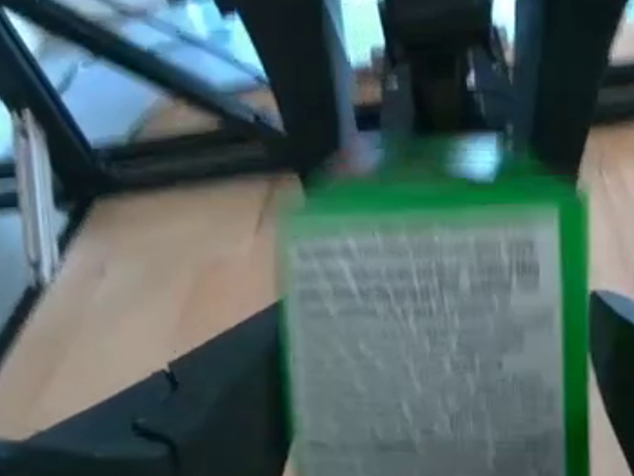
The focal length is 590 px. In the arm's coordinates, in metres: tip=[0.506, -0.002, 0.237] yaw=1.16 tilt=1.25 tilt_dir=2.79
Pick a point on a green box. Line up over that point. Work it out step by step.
Green box: at (435, 253)
Going straight down, the gripper lands at: (448, 316)
Offset right in the picture ≈ 0.000 m
Offset up in the picture ≈ -0.016 m (measured in the arm's xy plane; from this camera angle, the point appears above the landing spot)
Picture right, in the arm's axes = (cos(yaw), sin(yaw)) = (cos(1.16), sin(1.16)) = (0.399, 0.917)
Picture up, in the arm's axes = (-sin(yaw), cos(yaw)) = (-0.917, 0.399)
Move = offset right × picture right + offset up × picture up = 0.000 × (0.399, 0.917) + (-0.016) × (-0.917, 0.399) = (0.015, -0.006) m
Target = tip + move = (0.506, -0.002) + (0.015, -0.006) = (0.521, -0.008) m
Length of the move = √(0.015² + (-0.006)²) = 0.016 m
Lined up before the move (within 0.02 m)? 0.016 < 0.02, so yes
